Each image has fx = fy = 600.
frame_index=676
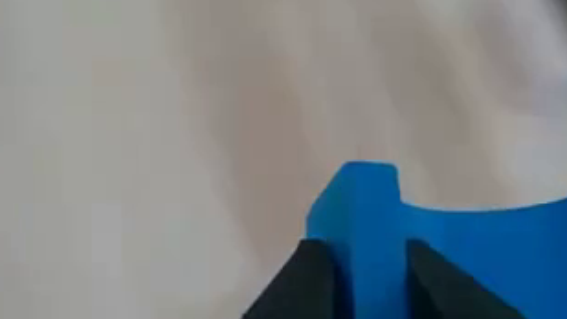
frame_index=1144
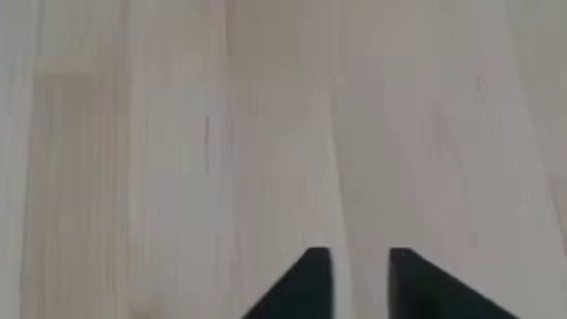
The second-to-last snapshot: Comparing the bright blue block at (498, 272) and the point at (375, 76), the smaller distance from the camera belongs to the bright blue block at (498, 272).
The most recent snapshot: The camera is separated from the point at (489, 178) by 10.3 inches.
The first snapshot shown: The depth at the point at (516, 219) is 4.2 inches.
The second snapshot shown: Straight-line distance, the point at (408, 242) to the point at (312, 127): 2.7 inches.
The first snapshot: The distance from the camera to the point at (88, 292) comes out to 8.7 inches.
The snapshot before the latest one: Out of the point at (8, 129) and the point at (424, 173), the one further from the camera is the point at (424, 173).
